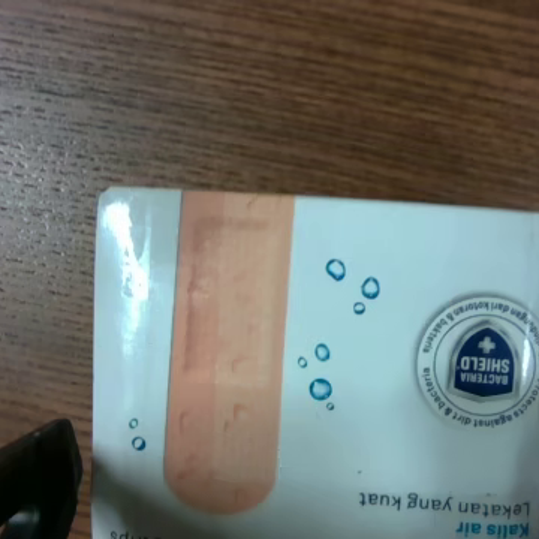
Find the offset of the white Hansaplast box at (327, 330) from the fingertip point, expressed in the gripper frame. No need to be exact. Reply in plain English. The fingertips need to go 0 centimeters right, 3 centimeters up and 0 centimeters back.
